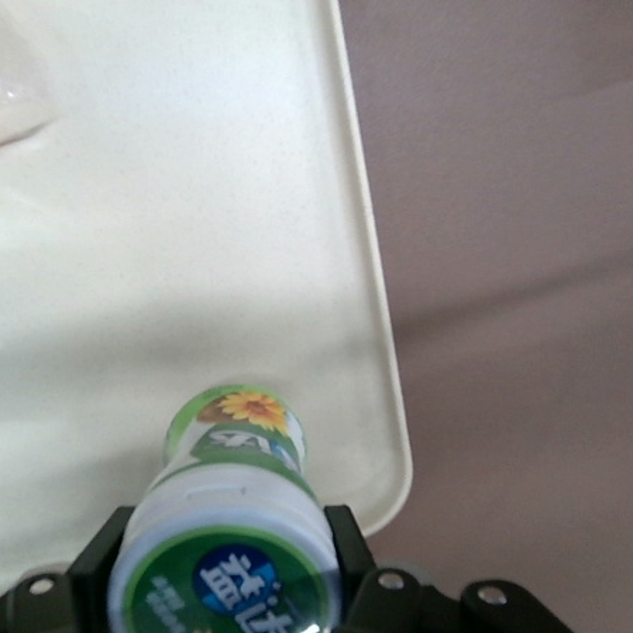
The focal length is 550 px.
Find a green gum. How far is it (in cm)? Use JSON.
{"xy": [227, 543], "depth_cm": 11.4}
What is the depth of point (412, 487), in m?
0.260
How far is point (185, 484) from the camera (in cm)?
12.4
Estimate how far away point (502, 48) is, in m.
0.218
